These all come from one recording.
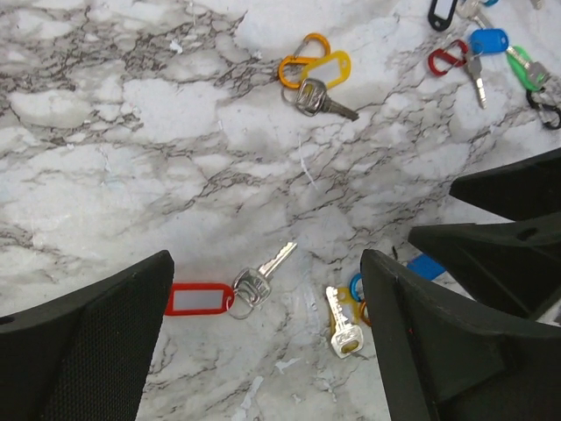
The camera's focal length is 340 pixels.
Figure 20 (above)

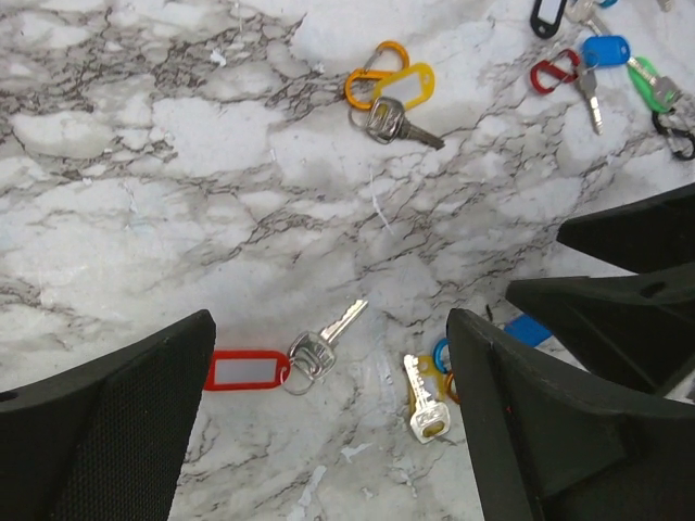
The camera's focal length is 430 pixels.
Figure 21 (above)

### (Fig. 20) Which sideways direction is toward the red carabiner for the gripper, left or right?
right

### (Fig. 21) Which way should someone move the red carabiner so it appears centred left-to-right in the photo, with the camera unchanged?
left

